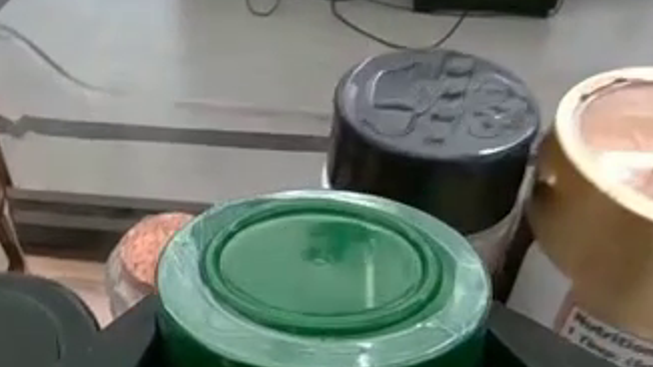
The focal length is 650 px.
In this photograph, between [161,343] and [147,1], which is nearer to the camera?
[161,343]

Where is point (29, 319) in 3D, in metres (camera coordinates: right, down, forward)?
(-0.050, 0.023, 0.103)

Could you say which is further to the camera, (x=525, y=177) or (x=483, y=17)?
(x=483, y=17)

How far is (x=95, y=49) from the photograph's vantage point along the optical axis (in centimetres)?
197.3

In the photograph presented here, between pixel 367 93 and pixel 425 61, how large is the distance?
20 mm

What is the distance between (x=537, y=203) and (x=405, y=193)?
0.095ft

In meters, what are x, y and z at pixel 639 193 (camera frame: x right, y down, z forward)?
(0.057, 0.002, 0.128)

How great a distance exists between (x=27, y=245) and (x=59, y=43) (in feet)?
6.39

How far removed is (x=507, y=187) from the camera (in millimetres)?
138

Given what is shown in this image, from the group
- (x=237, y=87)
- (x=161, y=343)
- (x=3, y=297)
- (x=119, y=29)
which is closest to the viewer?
(x=161, y=343)

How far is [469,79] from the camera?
15.1cm

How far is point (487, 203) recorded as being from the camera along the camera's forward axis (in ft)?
0.45

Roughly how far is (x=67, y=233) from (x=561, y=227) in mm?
185

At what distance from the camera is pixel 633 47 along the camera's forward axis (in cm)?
215.7

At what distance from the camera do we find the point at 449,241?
0.319 ft

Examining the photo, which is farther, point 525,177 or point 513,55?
point 513,55

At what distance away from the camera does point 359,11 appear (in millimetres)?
2236

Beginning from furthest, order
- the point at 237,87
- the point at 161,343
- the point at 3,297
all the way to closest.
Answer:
the point at 237,87 → the point at 3,297 → the point at 161,343

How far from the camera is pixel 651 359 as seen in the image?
0.451ft

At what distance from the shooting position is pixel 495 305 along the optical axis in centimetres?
10.0

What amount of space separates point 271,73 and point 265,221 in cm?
186.7

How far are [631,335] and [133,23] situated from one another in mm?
2163

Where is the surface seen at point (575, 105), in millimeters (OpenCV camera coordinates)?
(52, -17, 146)
